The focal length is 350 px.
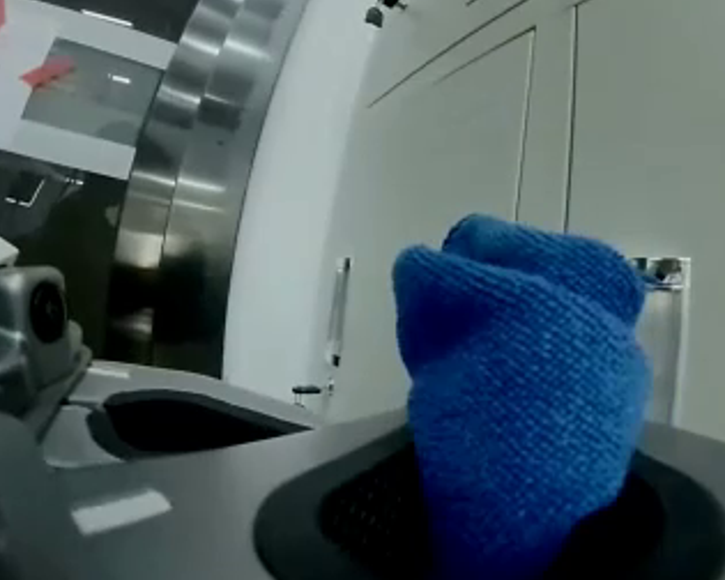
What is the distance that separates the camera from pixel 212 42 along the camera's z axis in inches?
14.64

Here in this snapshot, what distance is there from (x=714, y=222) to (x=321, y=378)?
0.39 m

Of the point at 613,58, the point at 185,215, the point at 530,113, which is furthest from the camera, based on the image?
the point at 185,215

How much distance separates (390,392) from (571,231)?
182mm

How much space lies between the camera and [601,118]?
115mm

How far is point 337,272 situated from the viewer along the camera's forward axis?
0.38 meters

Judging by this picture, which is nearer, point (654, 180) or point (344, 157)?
point (654, 180)

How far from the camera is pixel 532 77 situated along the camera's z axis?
0.16 m

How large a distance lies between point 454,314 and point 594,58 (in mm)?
155

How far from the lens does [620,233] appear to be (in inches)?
4.23

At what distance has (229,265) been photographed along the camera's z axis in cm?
40.6

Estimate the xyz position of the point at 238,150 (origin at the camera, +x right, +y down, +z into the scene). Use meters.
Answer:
(-0.148, -0.150, 0.396)

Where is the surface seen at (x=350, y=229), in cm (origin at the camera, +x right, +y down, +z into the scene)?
(-1.3, -6.2, 37.1)

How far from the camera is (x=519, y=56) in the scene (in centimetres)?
16.8

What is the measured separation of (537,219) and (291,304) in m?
0.35

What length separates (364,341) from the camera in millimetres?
310

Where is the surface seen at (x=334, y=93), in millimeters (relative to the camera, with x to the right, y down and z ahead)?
(-51, -258, 442)

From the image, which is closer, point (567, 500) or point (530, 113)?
point (567, 500)

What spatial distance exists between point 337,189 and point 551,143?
32.7 centimetres

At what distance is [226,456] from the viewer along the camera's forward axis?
3.00 inches

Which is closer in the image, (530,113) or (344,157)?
(530,113)

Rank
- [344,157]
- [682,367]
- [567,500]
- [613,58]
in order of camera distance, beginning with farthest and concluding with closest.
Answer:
[344,157] → [613,58] → [682,367] → [567,500]

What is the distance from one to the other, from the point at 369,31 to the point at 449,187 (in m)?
0.38
